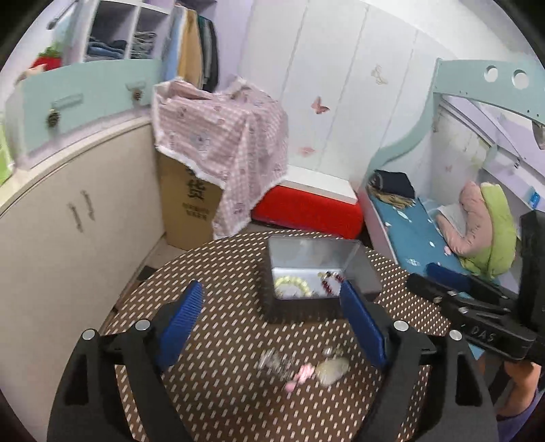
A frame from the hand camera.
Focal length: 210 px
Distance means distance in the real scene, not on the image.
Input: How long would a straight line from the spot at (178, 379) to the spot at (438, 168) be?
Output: 2000mm
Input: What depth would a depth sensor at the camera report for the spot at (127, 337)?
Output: 59mm
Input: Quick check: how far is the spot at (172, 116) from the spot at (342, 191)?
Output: 1120mm
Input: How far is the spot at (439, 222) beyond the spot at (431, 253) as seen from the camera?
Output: 246mm
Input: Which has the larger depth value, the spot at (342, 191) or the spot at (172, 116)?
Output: the spot at (342, 191)
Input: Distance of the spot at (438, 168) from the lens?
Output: 1317mm
